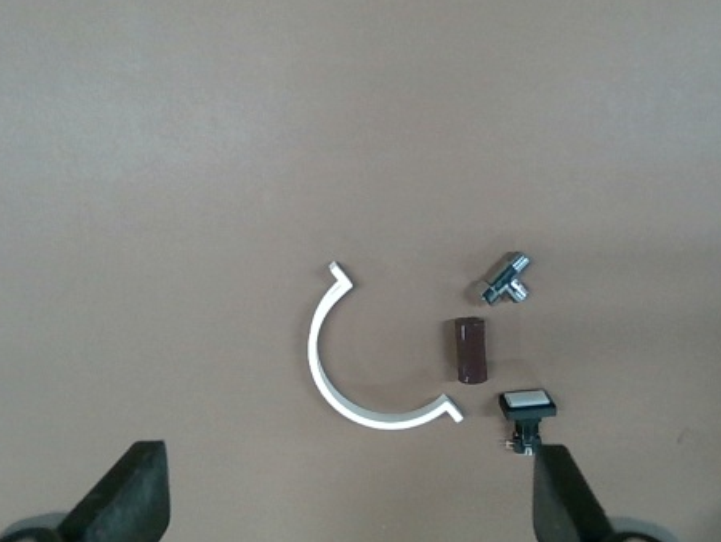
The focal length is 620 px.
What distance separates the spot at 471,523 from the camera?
25.9 inches
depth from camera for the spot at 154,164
23.3 inches
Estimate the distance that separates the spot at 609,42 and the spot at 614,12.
1.2 inches
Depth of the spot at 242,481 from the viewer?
25.3 inches
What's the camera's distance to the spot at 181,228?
23.7 inches
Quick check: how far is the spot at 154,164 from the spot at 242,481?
12.9 inches
